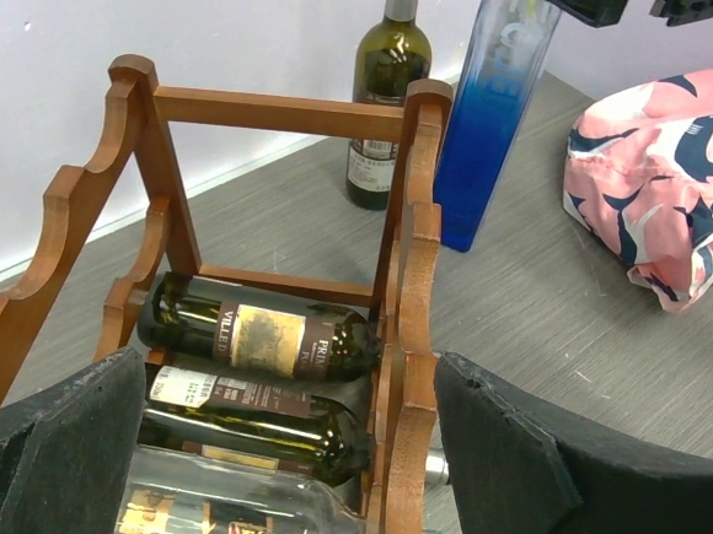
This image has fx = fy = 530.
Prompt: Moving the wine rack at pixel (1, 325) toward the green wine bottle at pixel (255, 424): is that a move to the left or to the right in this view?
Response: right

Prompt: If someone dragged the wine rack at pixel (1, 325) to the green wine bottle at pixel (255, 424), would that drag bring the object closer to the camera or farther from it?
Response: farther

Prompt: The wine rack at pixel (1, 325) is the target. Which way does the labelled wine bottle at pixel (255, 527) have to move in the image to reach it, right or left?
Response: left

